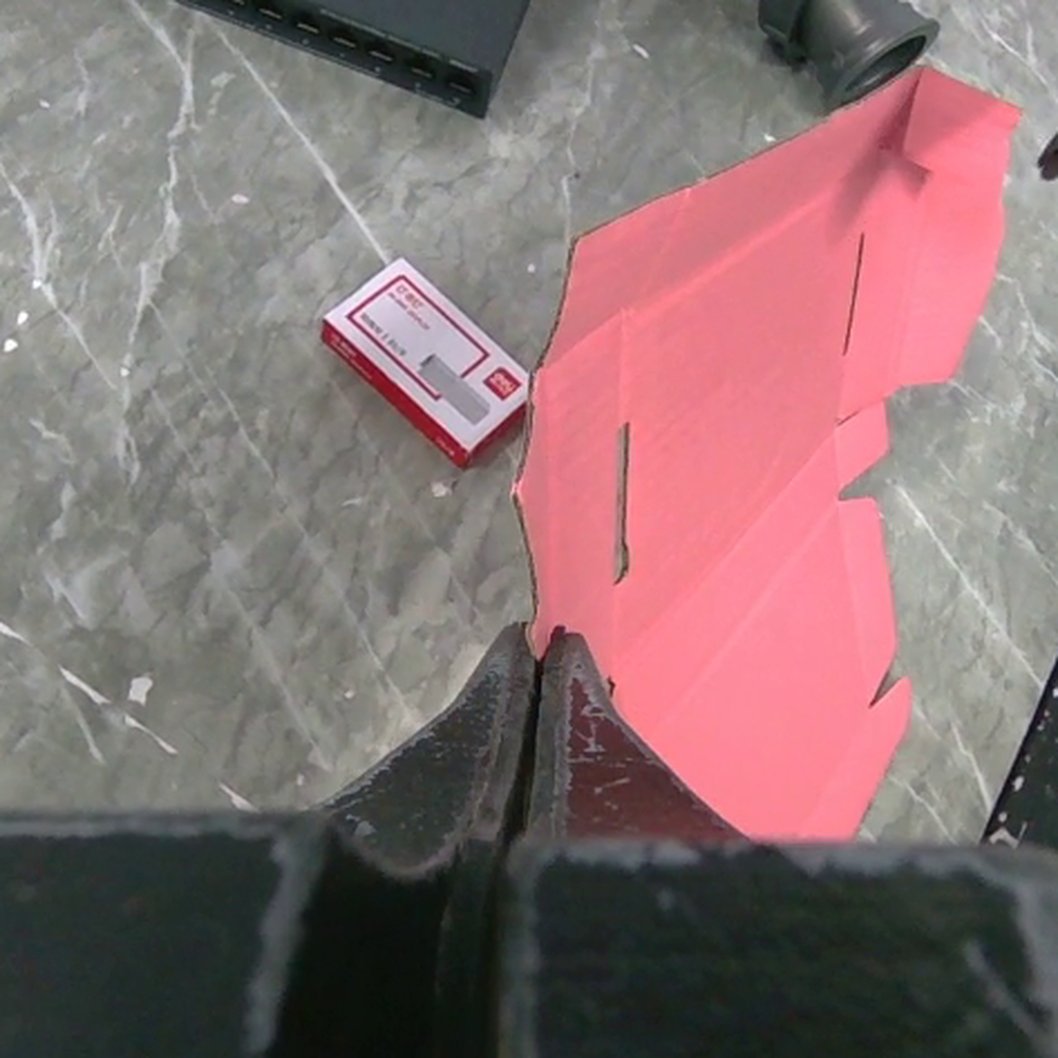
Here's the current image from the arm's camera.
[INFO] the box at <435, 365> real-world length: 3in.
[INFO] distance from camera to the box at <435, 365>: 13in.
